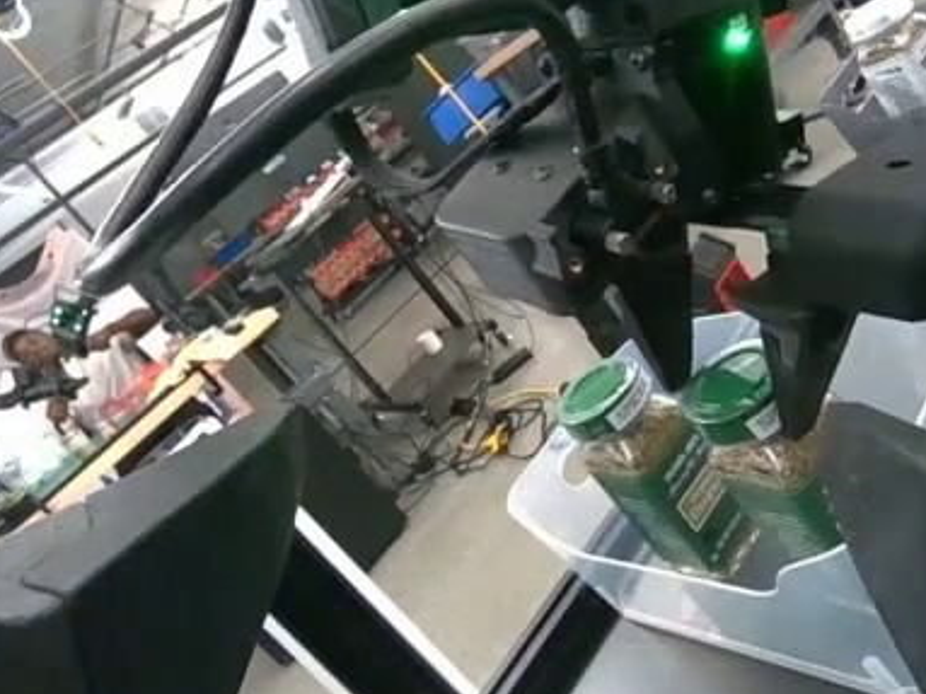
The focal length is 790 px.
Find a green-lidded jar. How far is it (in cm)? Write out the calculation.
Location: (641, 443)
Edges: (582, 379), (739, 565)
Apparent size = √((739 − 582)² + (565 − 379)²) = 243 px
Physical size ≈ 11.2 cm
Distance = focal length × physical size ÷ apparent size = 790 × 11.2 ÷ 243 = 36.4 cm
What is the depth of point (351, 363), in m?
3.49
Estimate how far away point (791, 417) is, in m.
0.26
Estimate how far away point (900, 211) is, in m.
0.18
